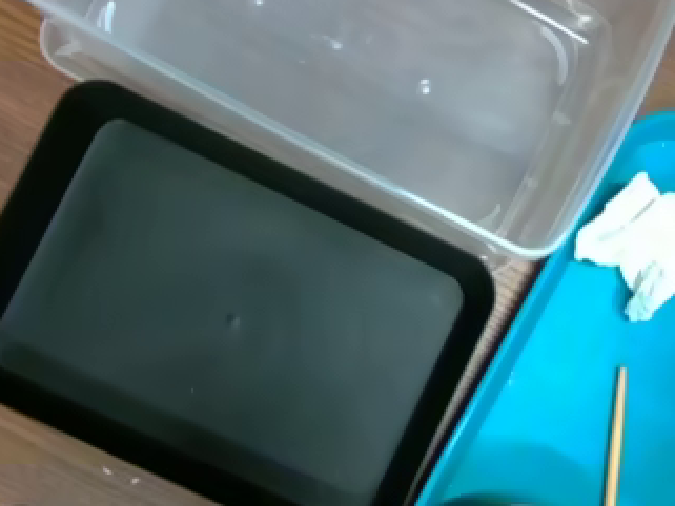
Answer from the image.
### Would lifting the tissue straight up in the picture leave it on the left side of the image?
No

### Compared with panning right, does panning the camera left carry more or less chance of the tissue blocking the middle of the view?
Less

